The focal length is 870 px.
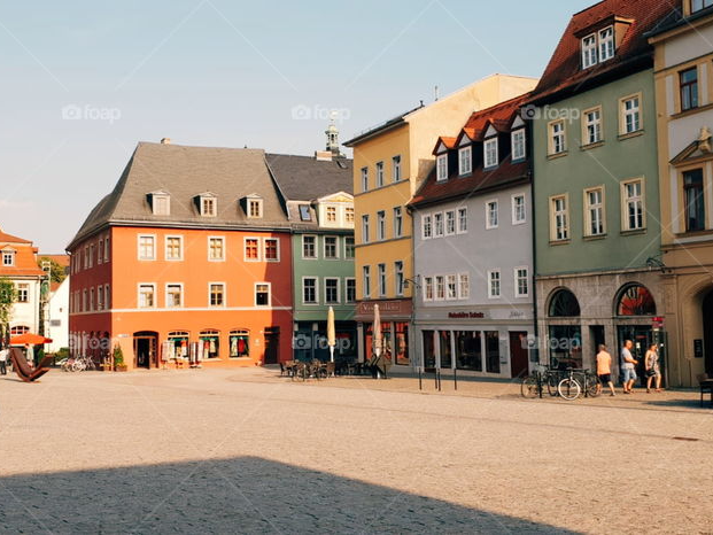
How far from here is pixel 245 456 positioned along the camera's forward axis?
13128mm

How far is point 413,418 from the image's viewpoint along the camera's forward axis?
1946 cm

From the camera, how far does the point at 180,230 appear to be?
186ft

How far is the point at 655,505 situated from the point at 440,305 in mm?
32981

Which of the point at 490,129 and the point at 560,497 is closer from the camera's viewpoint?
the point at 560,497

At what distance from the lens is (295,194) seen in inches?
2450

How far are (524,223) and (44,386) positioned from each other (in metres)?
21.0

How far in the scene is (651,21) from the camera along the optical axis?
3108 centimetres

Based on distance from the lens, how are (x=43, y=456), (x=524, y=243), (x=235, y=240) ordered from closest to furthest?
1. (x=43, y=456)
2. (x=524, y=243)
3. (x=235, y=240)

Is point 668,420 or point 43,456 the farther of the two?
point 668,420

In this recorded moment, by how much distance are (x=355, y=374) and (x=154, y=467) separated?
28.4 meters

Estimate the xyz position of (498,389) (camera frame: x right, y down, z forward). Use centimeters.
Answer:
(479, 413, 2985)

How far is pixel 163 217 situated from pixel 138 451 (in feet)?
144

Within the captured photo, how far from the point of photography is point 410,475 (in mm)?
11219

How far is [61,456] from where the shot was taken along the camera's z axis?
43.2 feet

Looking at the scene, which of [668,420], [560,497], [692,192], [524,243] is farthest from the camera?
[524,243]

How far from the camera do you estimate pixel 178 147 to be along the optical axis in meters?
61.8

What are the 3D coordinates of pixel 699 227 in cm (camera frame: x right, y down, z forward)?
(1060, -123, 2780)

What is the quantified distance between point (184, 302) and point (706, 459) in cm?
4603

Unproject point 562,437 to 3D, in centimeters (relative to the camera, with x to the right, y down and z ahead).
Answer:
(358, 298, 1553)

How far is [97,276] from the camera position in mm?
59158

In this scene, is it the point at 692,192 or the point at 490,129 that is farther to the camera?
the point at 490,129

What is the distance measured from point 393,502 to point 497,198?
96.7 ft
